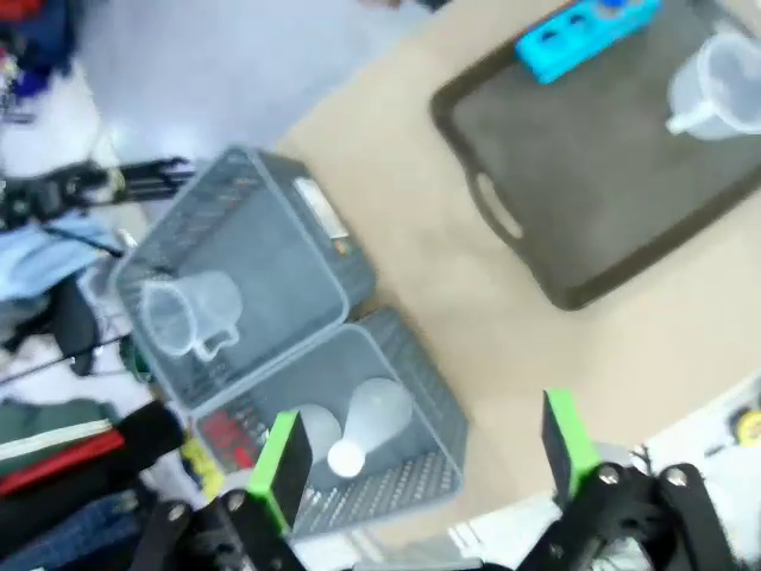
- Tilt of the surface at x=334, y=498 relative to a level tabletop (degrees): 89
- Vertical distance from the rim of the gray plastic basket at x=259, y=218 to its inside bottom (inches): 5
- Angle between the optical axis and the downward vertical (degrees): 21
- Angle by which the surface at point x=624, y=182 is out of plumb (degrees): 89
